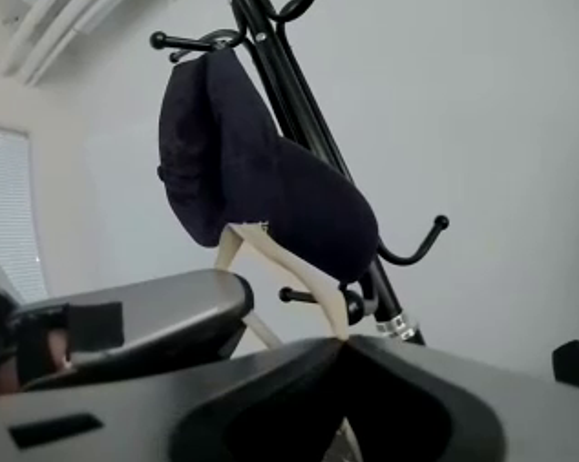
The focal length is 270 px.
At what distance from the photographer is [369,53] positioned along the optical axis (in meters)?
0.816

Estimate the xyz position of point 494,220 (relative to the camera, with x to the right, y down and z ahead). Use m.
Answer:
(0.623, -0.020, 0.704)

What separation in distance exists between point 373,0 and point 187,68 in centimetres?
97.2

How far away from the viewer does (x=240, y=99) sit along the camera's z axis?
22.0 cm

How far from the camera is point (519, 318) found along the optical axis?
68.8 cm

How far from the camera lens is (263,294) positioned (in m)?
1.020

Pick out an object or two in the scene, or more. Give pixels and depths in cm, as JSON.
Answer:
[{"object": "navy cap", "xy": [254, 183], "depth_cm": 21.0}]

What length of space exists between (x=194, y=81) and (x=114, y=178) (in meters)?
1.411

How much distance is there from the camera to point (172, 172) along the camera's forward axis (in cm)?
22.9

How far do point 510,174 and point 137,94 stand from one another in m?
1.716

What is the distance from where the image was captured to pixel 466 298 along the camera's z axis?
754mm

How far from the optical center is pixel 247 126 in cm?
21.2

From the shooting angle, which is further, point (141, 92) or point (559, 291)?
point (141, 92)

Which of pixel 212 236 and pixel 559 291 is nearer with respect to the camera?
pixel 212 236

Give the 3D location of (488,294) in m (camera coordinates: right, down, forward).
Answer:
(0.613, 0.219, 0.725)

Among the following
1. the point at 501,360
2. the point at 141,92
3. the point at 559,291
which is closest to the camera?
the point at 559,291

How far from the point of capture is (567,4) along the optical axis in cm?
49.3

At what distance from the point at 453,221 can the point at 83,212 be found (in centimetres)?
186.8
